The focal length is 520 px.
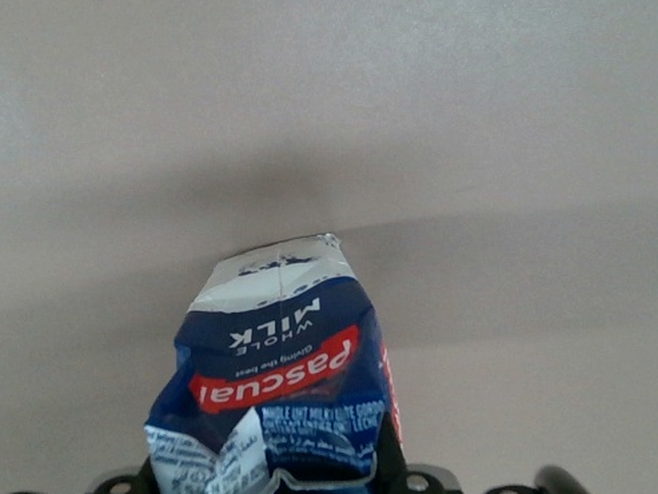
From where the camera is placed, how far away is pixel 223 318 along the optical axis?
195 millimetres

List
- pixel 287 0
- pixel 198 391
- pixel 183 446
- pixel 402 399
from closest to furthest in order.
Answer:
pixel 183 446
pixel 198 391
pixel 287 0
pixel 402 399

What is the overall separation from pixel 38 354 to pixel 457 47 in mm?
321

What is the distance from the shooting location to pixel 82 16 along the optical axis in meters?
0.28

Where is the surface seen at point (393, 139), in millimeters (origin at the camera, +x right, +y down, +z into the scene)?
(36, -60, 290)

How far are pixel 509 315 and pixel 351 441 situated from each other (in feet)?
0.69

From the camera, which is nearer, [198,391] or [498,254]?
[198,391]

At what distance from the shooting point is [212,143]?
29.4cm

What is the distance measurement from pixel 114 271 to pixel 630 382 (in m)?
0.33

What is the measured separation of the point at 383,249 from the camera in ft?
1.01

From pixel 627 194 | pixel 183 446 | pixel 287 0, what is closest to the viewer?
pixel 183 446

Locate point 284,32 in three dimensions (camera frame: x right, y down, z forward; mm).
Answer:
(-24, -115, 276)

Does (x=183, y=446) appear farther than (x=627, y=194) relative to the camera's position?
No

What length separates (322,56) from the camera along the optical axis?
0.28 m

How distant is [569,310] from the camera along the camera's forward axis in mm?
314

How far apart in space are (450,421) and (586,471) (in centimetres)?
9.9

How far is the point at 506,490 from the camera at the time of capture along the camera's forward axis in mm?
109

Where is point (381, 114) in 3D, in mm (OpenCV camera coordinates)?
(29, -73, 286)

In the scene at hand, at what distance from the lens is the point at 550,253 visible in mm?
304

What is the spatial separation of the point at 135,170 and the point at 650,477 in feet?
1.26

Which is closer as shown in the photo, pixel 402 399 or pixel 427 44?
pixel 427 44

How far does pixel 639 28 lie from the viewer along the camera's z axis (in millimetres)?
270

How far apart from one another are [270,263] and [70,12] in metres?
0.18
